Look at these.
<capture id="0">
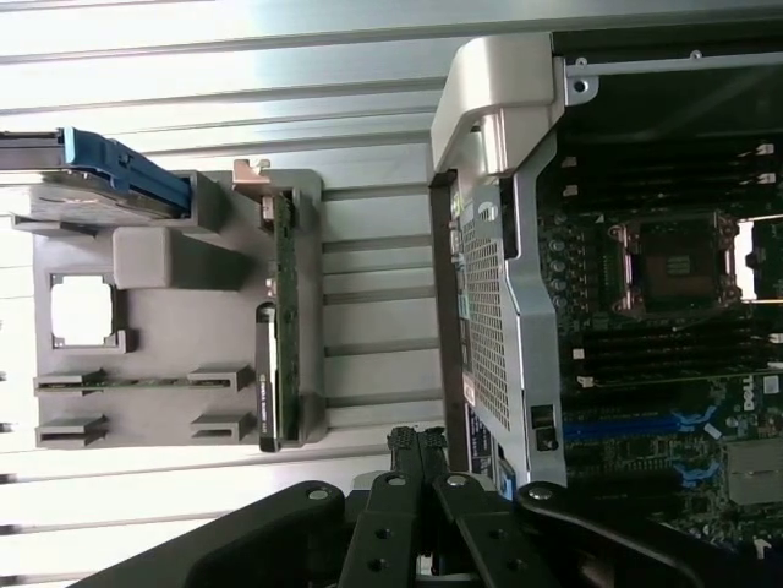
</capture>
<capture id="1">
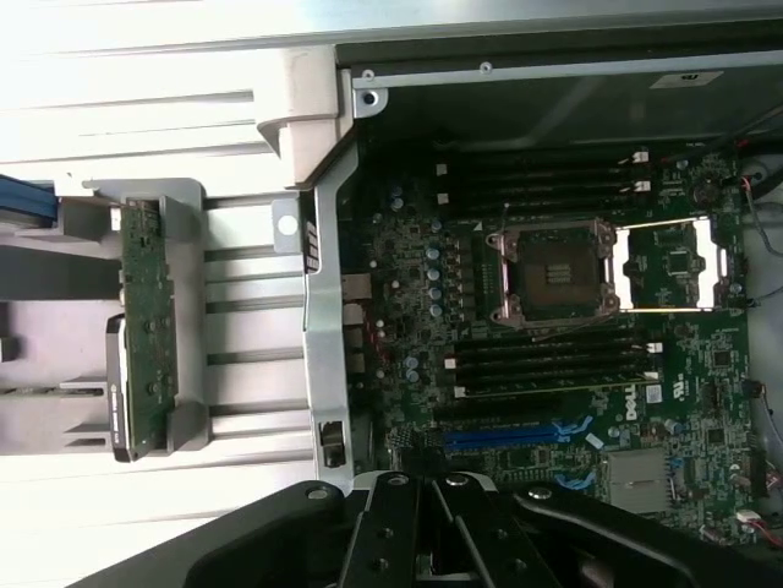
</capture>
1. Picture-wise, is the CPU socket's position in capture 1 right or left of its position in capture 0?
left
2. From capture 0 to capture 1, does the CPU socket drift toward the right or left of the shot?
left
